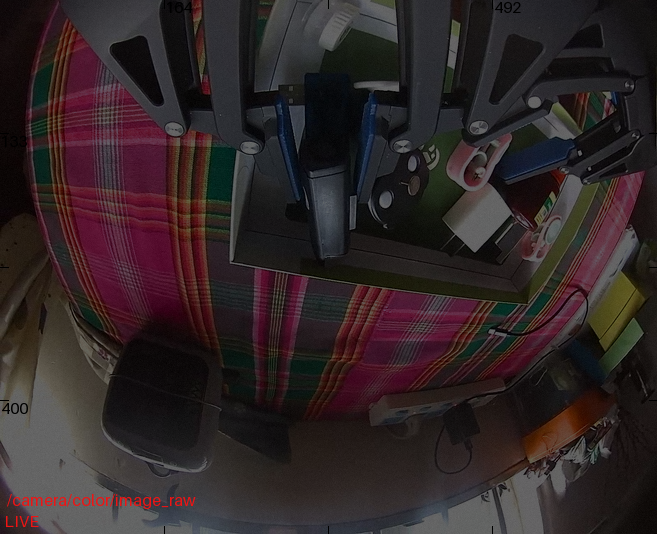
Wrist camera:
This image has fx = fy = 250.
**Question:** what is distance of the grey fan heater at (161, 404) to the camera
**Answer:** 15.8 cm

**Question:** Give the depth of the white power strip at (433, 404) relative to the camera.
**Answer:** 31.1 cm

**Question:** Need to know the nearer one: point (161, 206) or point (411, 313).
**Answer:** point (161, 206)

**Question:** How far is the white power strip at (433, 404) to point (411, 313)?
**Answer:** 21.3 cm

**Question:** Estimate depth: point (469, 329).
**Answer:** 23.7 cm

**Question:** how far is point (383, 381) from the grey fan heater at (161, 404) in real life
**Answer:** 25.5 cm

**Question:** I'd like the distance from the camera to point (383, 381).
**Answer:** 29.0 cm

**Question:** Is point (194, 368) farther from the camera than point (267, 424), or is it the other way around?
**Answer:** point (267, 424)

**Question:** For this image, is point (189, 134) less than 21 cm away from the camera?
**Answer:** yes

